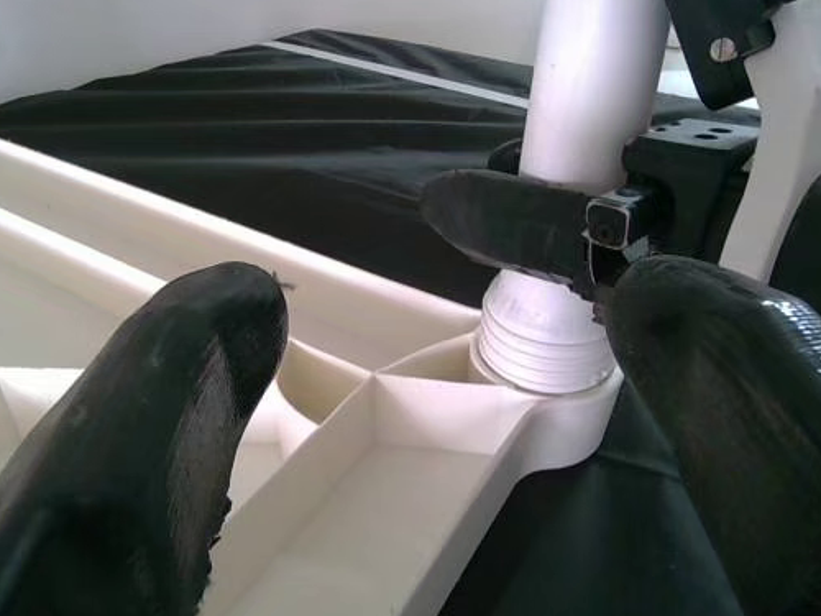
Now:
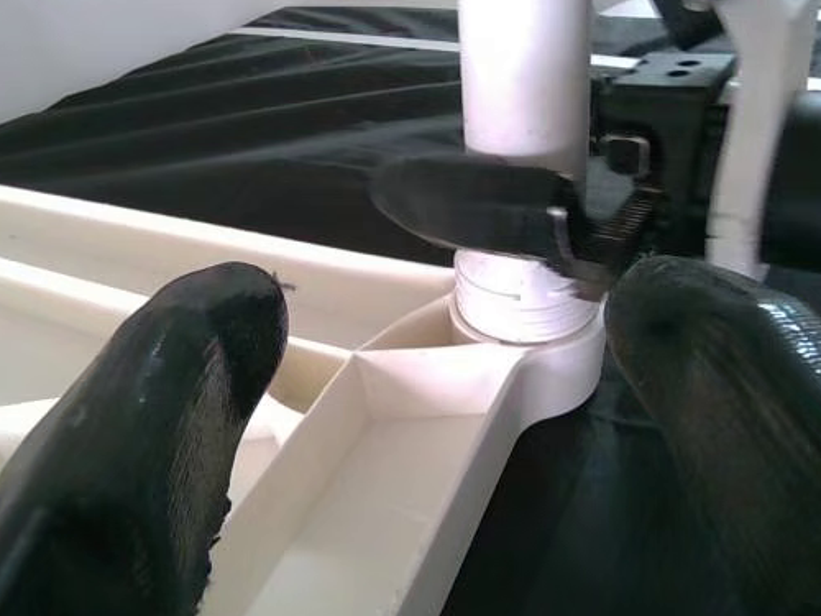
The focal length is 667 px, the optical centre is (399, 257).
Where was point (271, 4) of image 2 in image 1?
[302, 24]
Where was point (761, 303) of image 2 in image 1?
on the gripper
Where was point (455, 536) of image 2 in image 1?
[451, 565]
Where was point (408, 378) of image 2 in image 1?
[420, 407]
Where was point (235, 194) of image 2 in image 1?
[259, 201]
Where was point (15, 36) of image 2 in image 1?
[58, 9]
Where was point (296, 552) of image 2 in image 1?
[297, 558]
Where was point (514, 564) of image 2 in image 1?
[500, 600]
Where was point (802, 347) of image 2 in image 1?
on the gripper
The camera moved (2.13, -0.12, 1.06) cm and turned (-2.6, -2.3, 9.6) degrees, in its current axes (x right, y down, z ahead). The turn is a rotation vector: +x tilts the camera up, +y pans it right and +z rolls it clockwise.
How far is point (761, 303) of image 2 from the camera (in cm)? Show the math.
Same point in image 1: it moves with the camera, so can't triangulate
Depth by eye ≈ 7.2 cm
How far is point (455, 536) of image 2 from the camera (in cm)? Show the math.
Same point in image 1: (451, 565)
Lens distortion: small
Without the rotation = (451, 565) rotated by (2.6, 2.3, -9.6) degrees = (524, 516)
Disparity in x = 524 − 455 = 69 px
Pixels from centre = 524 − 399 = 125 px
Depth = (focal length × move right − pixels from centre × move ahead) ÷ disparity = (667 × 2.13 − 125 × 1.06) ÷ 69 = (1420.71 − 132.5) ÷ 69 = 1288.21 ÷ 69 = 18.7 cm
